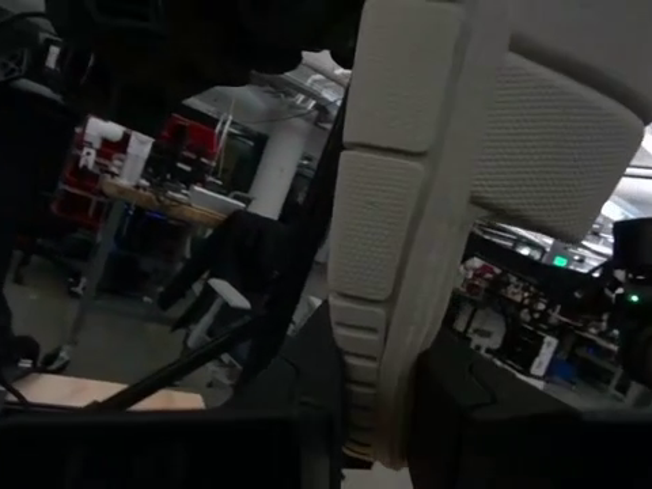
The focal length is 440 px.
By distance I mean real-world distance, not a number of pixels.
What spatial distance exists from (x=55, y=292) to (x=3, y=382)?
9.899 ft

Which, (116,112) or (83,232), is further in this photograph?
(83,232)

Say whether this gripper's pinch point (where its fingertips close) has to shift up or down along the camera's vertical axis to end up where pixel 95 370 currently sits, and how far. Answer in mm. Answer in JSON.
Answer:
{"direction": "down", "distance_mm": 649}

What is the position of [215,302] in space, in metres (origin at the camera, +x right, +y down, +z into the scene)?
(-0.514, 0.268, 2.041)

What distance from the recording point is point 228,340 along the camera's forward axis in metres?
0.620

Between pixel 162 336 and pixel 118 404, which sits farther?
pixel 162 336

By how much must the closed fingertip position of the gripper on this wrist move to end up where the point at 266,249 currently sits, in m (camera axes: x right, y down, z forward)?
(-0.307, 0.004, 2.108)

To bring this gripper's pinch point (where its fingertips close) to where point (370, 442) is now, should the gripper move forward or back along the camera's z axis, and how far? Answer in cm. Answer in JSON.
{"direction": "back", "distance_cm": 2.7}

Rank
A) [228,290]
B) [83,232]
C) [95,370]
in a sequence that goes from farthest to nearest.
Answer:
[83,232] > [95,370] > [228,290]

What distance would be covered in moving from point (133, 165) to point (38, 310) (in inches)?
53.27

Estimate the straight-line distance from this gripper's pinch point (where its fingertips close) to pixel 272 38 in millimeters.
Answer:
141

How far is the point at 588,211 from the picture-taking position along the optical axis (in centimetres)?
7.1

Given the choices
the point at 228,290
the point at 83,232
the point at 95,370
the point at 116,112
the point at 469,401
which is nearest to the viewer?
the point at 469,401

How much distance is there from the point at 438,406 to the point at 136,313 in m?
2.581

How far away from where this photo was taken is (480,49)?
63 mm

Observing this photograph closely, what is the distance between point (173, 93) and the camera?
245 mm

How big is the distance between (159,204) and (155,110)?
6.853ft

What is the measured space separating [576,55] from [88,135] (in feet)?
7.825

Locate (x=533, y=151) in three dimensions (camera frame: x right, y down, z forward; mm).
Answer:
(32, -14, 68)

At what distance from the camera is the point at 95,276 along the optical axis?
2218 mm

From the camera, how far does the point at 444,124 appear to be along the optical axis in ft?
0.216

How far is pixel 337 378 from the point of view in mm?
69

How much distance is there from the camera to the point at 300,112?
5.518 meters

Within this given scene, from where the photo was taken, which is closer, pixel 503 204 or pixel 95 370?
pixel 503 204

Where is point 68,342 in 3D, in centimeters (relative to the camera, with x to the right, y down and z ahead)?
(-136.2, 52.1, 230.1)

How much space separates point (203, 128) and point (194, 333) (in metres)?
2.853

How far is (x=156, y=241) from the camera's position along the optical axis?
3.458 meters
